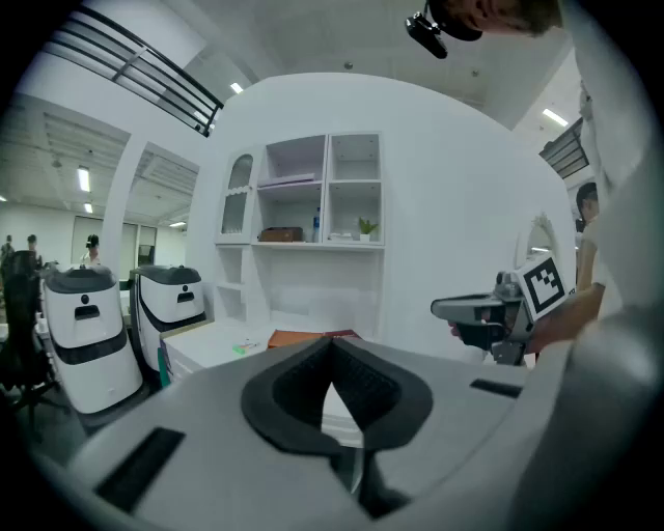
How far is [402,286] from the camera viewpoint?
2.977 ft

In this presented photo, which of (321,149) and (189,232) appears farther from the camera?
(189,232)

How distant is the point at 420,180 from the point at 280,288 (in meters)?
1.220

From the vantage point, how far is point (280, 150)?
883mm

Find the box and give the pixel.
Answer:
(298, 336)

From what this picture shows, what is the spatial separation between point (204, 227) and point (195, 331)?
4.030 feet

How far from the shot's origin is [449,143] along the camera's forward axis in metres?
0.837

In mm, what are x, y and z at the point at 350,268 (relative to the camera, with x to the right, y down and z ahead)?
(117, 32, 977)

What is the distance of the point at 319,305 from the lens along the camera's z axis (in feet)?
3.129

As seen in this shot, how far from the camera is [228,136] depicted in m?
1.408

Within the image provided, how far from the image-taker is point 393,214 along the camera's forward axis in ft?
3.053

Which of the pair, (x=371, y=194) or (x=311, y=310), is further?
(x=311, y=310)

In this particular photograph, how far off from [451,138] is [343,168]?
0.910 m

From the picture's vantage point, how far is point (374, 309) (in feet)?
2.923

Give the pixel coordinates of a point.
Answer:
[333,342]

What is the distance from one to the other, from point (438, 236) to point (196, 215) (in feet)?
7.833

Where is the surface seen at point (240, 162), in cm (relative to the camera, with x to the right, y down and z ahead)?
(-62.0, -68.5, 86.4)

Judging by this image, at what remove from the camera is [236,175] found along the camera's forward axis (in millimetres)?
865

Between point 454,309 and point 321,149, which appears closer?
point 454,309
